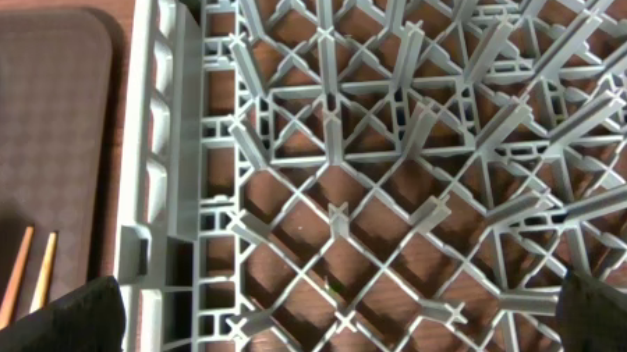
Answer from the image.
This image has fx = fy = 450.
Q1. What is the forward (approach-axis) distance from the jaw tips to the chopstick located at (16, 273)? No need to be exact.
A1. 7 inches

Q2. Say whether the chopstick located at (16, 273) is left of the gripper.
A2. yep

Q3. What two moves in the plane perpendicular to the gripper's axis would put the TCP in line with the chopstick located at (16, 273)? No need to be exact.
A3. left: 9 inches, then down: 5 inches

